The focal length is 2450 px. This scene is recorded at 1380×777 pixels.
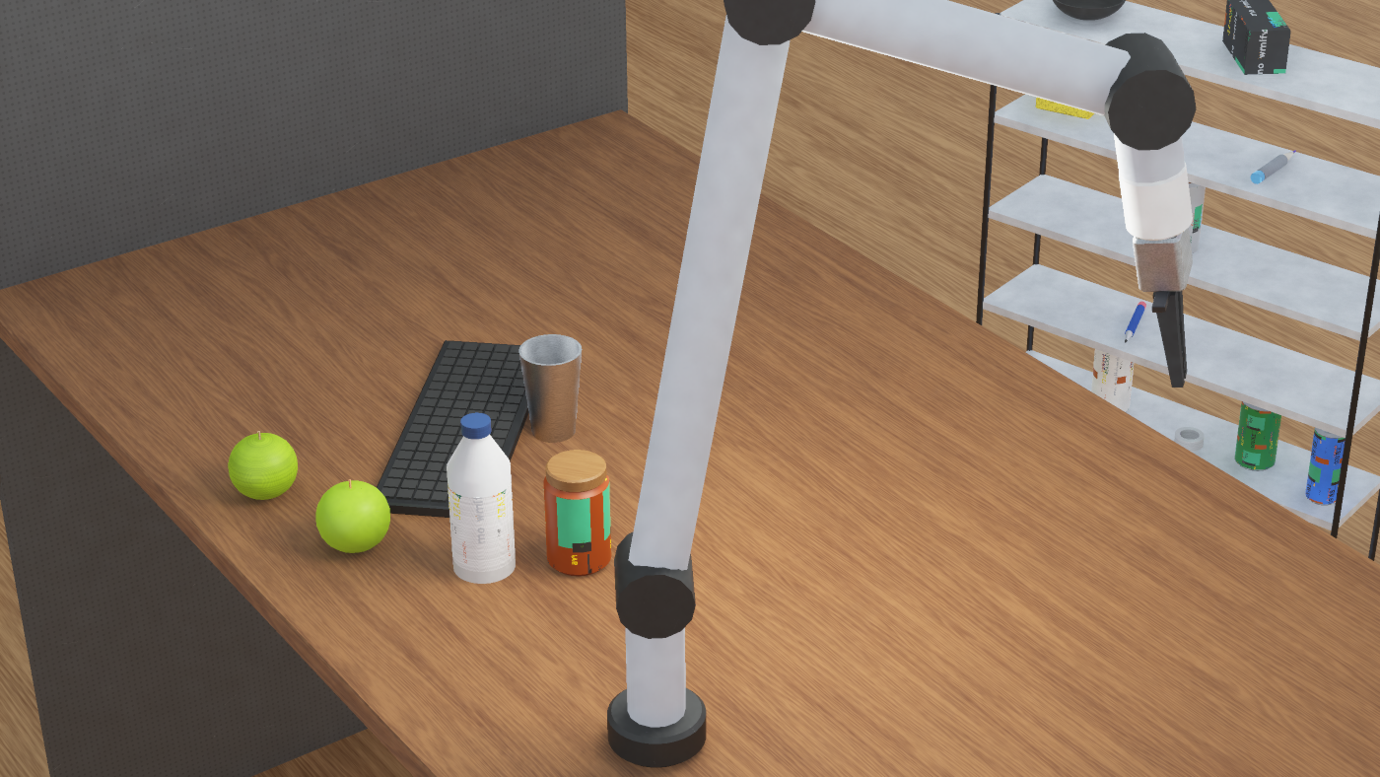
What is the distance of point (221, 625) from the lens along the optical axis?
3.510 m

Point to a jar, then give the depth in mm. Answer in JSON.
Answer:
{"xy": [577, 513], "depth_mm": 2483}

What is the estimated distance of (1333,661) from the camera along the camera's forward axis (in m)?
2.396

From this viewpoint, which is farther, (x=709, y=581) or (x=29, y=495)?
(x=29, y=495)

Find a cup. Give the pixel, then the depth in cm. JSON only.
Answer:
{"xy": [551, 385], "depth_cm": 270.8}

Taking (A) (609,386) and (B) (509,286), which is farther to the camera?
(B) (509,286)

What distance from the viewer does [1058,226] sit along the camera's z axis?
158.65 inches

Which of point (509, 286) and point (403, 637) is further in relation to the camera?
point (509, 286)

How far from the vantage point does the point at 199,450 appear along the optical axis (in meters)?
2.747

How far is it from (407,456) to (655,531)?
0.620m

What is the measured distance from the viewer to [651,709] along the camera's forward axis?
2249 millimetres

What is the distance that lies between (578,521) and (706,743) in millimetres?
307

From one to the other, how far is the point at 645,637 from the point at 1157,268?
55.9 centimetres

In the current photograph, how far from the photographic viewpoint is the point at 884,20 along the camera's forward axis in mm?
1914

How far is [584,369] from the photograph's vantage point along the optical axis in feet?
9.504

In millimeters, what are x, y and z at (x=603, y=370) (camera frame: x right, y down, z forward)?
(-102, -22, 2894)

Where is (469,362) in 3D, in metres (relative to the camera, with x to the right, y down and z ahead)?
(-0.259, -0.031, 2.879)

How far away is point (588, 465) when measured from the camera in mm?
2491

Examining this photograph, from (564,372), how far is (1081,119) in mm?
1548
